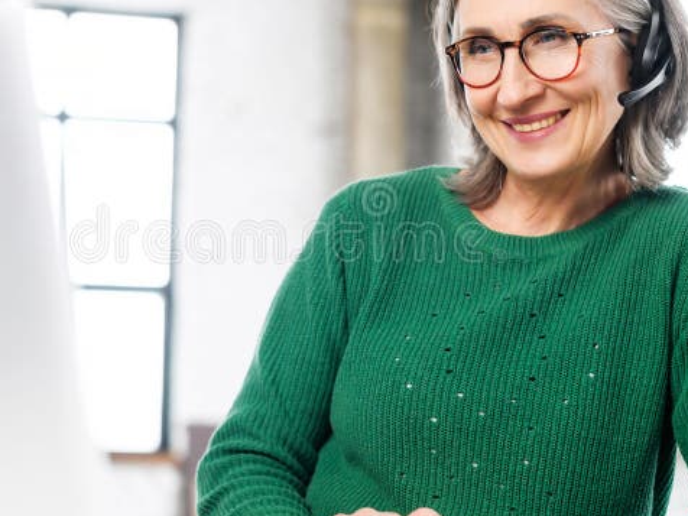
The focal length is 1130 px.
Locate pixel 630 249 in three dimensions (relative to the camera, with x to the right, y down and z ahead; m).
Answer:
(0.34, -0.01, 1.35)

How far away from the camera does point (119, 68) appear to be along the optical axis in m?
6.78

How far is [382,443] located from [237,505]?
0.18m

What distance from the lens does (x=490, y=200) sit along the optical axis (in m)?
1.50

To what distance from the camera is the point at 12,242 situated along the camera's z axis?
514 mm

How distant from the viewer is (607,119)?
1.39 m

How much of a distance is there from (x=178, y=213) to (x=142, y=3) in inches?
52.2

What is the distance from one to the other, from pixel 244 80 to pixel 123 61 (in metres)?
0.75

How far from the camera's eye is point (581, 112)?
1.37 metres

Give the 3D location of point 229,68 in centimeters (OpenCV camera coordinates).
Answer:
(-71, -116, 687)

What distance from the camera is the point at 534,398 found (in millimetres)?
1286

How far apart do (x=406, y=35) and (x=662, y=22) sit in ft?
18.7

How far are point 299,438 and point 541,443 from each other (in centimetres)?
29

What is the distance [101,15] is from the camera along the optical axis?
6852 mm

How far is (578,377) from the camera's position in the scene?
1.28 meters

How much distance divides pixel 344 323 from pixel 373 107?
543 cm

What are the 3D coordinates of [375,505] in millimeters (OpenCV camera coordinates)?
(35, 284, 1308)

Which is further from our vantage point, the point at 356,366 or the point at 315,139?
the point at 315,139

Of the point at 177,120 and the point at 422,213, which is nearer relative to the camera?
the point at 422,213

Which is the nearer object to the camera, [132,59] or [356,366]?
[356,366]

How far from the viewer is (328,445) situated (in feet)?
4.57
